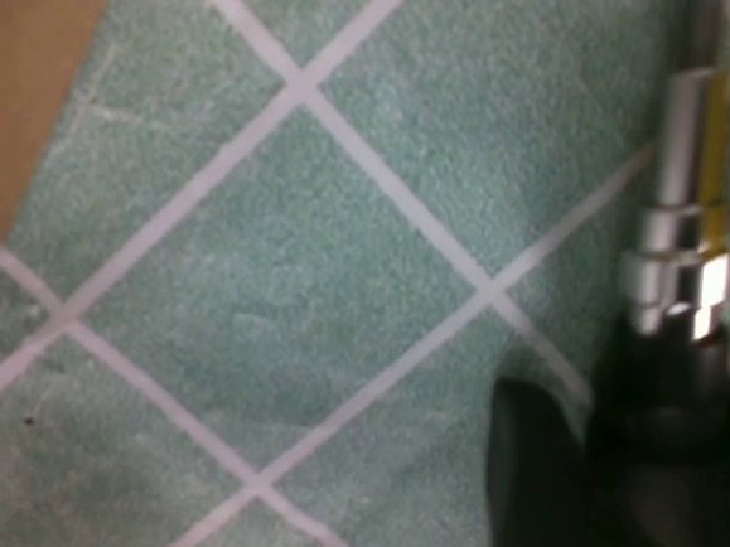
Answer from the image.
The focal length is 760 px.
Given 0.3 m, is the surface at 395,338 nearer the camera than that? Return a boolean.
True

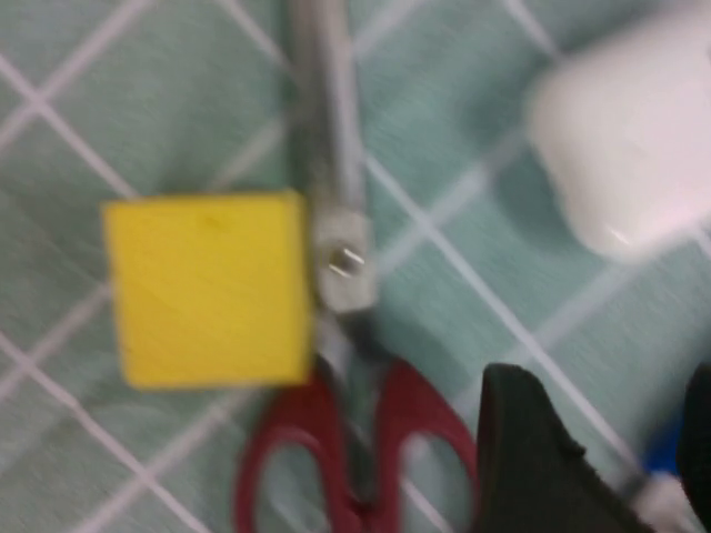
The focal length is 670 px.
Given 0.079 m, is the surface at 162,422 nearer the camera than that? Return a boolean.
False

